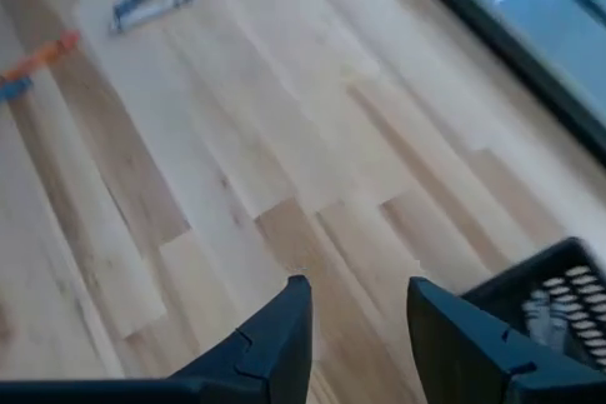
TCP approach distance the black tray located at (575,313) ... 5.9 inches
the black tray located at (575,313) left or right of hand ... right
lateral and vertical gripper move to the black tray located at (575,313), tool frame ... right by 6.5 inches; down by 4.1 inches
